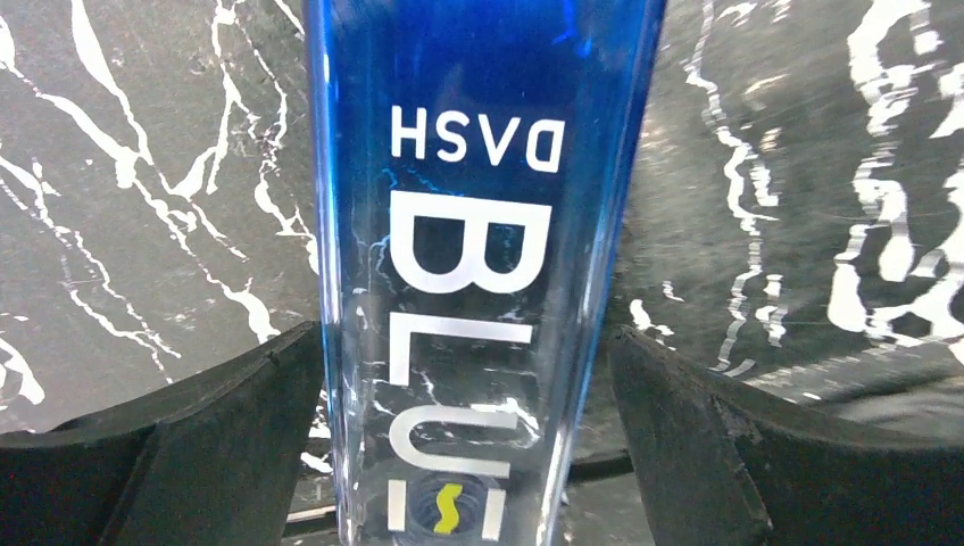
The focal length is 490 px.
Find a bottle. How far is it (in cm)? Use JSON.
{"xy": [480, 93], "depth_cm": 8.9}
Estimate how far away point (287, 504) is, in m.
0.12
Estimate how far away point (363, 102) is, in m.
0.09
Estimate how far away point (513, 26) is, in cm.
8.4
